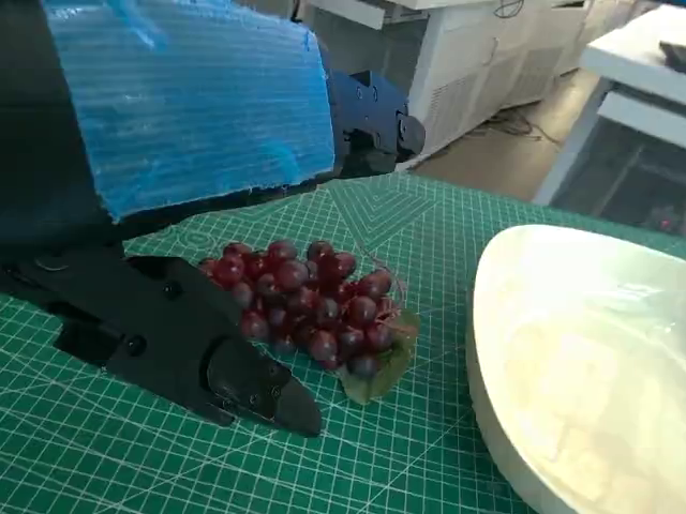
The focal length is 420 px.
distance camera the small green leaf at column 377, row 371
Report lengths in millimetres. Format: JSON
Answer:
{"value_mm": 256}
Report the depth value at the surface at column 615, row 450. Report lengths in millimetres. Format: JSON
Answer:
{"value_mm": 253}
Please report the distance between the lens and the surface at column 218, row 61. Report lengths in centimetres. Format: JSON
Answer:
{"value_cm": 6.0}
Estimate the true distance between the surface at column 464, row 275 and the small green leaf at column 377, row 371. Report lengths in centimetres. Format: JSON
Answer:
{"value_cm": 14.2}
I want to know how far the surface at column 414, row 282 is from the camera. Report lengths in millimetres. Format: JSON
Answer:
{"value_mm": 339}
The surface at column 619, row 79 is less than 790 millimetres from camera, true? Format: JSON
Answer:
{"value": false}
